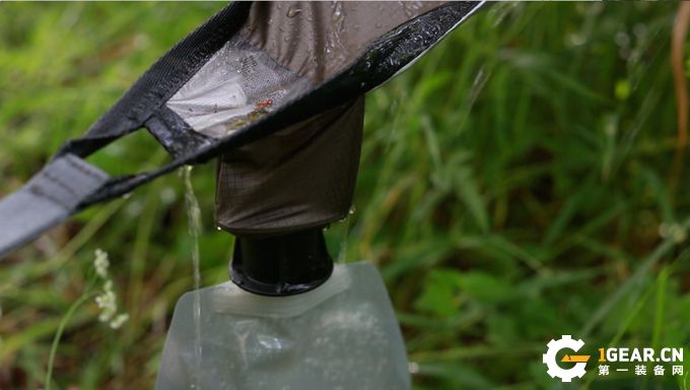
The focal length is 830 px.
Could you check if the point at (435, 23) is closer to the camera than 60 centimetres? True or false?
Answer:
true
